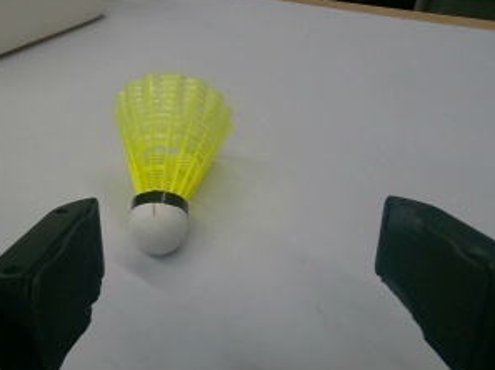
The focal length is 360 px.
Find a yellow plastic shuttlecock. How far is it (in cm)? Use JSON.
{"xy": [172, 112], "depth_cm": 17.5}
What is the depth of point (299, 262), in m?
0.17
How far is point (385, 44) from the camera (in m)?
0.34
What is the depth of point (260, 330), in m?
0.14
